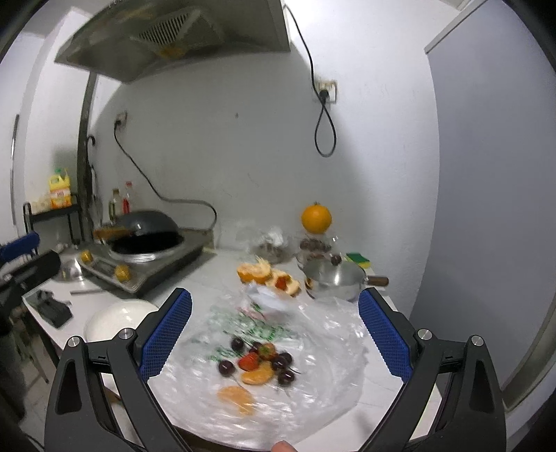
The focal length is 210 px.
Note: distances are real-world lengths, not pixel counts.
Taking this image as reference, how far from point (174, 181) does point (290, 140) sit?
512 millimetres

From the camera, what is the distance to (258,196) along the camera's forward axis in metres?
0.80

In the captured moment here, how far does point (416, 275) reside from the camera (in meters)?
0.78

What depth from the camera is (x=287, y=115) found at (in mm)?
716

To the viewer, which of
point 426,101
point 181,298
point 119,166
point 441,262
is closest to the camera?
point 181,298

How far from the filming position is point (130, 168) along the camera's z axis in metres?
0.85

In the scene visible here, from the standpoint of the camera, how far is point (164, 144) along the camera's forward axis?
805 millimetres

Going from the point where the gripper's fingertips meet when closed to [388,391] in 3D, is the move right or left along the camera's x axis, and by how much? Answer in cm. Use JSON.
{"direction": "right", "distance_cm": 18.3}

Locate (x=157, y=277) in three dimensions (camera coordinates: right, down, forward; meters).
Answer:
(-0.312, 0.133, 0.498)

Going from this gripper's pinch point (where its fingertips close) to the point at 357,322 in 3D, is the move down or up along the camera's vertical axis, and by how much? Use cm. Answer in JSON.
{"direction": "down", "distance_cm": 9.8}

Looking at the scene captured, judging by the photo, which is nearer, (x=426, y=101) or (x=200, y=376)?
(x=200, y=376)

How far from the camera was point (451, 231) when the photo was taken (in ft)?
1.47

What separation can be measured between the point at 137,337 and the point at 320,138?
782mm

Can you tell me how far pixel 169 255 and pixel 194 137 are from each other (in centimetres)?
50.5

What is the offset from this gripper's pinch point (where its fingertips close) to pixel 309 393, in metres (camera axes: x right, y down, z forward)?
(0.050, 0.207, 0.114)

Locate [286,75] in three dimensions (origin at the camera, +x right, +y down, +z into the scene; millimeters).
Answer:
(44, -587, 677)

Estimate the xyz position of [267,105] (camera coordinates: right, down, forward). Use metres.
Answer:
(-0.027, -0.459, 0.717)

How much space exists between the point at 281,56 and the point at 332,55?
0.665 feet

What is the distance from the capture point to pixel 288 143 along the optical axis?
2.431 ft

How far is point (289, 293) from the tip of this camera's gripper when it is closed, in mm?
420

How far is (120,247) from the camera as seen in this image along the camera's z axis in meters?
0.54

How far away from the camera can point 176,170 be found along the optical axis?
2.704 feet

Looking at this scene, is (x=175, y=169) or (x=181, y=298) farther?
(x=175, y=169)

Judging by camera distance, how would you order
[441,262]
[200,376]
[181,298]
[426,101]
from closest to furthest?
[181,298], [200,376], [441,262], [426,101]

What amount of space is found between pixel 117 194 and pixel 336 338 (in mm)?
1058

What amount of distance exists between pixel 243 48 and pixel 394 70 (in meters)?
0.63

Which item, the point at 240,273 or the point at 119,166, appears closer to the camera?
the point at 240,273
